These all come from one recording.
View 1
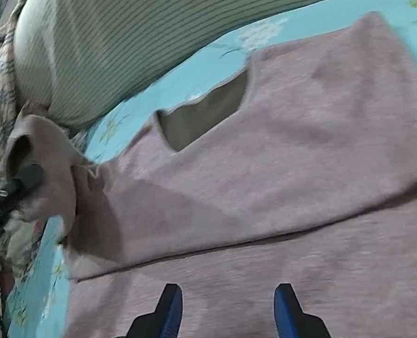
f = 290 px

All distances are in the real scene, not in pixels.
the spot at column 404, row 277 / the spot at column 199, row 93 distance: 12.5 inches.
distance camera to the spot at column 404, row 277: 4.6 inches.
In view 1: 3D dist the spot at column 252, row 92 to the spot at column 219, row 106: 1.7 inches.
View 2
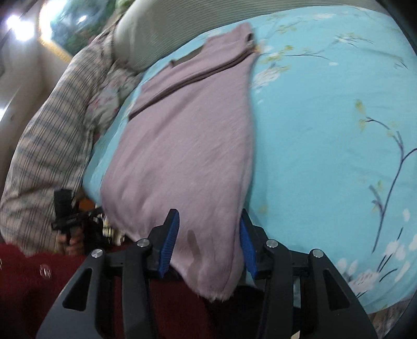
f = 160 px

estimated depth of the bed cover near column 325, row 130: 4.5 inches.
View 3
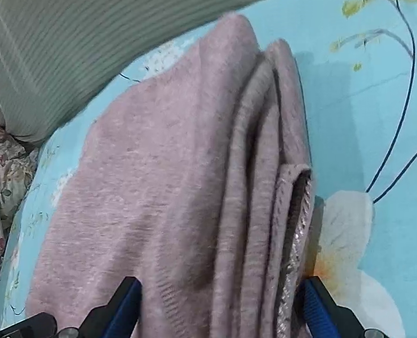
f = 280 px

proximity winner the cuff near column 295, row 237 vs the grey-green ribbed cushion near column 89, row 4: The cuff.
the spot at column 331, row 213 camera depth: 4.1 inches.
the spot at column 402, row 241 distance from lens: 3.1 inches.
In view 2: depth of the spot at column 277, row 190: 4.9 inches.
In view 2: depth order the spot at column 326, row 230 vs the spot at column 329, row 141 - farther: The spot at column 329, row 141.
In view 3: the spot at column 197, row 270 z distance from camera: 3.5 inches.
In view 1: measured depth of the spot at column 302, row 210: 7.6 inches.
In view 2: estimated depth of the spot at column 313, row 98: 5.2 inches.
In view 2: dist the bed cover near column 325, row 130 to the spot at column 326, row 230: 3.5 inches.
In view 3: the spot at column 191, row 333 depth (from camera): 3.1 inches.
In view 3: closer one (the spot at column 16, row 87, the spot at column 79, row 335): The spot at column 79, row 335.
